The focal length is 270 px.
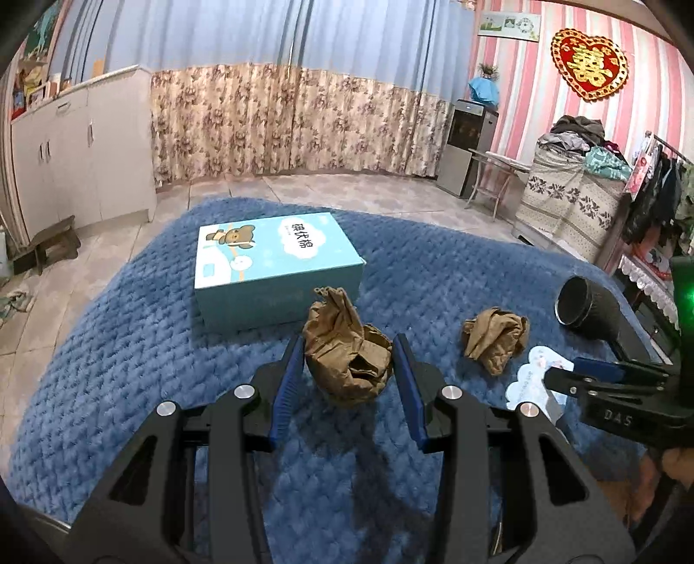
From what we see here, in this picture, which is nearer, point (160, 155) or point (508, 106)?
point (160, 155)

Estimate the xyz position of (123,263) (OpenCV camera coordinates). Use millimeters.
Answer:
(-1058, -61, 940)

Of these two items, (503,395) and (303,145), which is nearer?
(503,395)

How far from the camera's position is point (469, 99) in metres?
2.194

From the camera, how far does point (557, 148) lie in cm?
135.8

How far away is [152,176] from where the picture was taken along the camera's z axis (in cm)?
128.9

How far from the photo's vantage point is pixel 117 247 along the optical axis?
1.026 meters

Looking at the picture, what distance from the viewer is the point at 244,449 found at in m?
0.051

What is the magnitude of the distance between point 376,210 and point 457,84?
6.549 feet

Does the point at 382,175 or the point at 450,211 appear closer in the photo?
the point at 450,211

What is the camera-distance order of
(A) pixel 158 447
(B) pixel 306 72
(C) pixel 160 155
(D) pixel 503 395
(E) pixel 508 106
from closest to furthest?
(A) pixel 158 447 < (D) pixel 503 395 < (C) pixel 160 155 < (B) pixel 306 72 < (E) pixel 508 106

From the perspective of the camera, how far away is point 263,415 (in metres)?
0.066

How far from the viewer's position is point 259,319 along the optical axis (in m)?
0.172

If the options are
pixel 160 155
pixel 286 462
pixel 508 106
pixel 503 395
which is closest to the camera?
pixel 286 462

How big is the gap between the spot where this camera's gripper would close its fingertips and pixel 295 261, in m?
0.066

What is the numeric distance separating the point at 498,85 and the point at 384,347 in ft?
10.423

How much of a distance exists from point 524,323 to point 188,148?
7.308 feet

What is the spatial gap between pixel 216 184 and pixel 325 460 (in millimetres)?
2175

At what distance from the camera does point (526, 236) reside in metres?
1.812

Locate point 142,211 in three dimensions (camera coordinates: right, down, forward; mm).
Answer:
(-1230, -389, 1233)

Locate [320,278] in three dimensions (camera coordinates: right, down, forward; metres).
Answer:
(-0.017, 0.002, 0.171)

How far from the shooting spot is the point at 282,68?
1.554 meters

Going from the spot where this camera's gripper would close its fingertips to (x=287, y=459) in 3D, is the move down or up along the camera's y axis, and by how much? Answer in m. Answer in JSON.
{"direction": "down", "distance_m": 0.058}

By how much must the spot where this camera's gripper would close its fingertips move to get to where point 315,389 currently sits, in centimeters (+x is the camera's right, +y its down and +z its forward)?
(-1.8, 3.2, 1.6)

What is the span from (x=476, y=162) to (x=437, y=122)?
0.610 metres

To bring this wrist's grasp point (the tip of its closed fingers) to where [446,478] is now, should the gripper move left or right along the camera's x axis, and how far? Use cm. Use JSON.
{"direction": "right", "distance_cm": 2.3}

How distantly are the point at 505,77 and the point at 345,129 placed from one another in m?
1.860
